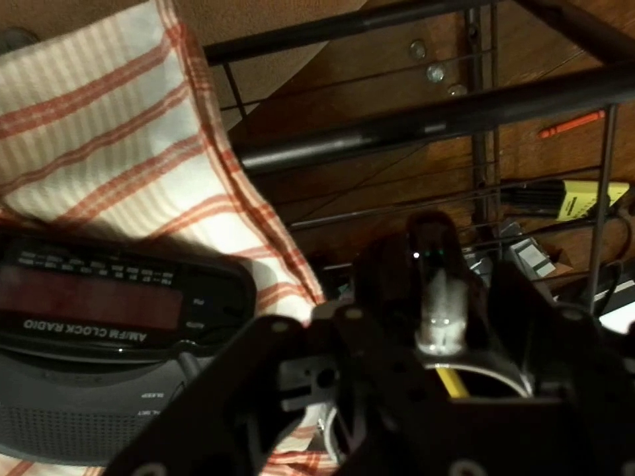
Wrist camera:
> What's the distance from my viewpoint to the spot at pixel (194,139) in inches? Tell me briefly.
About 7.6 in.
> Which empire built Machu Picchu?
The Inca Empire
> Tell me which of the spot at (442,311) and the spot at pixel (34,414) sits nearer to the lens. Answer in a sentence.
The spot at (442,311) is closer.
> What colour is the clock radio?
The clock radio is black.
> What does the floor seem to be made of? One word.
Wood
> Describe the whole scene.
A black AM/FM clock radio sits on a striped cloth, appearing upside down from this view. Black rails run across the picture, with a wooden floor and several small items beyond them. Dark gripper parts fill the bottom of the view, near a round rim with something yellow inside.
